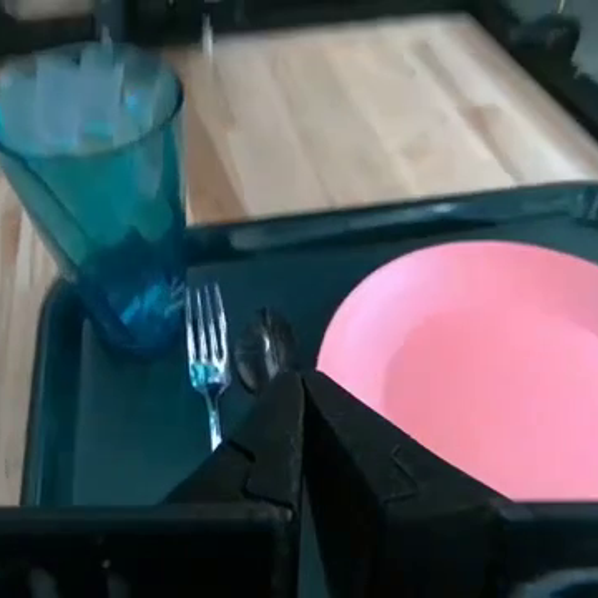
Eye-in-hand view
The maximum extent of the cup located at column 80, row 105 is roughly 0.14 metres.
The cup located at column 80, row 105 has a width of 0.08 metres.
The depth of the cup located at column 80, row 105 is 0.27 metres.
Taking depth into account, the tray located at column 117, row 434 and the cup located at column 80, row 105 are 0.18 metres apart.
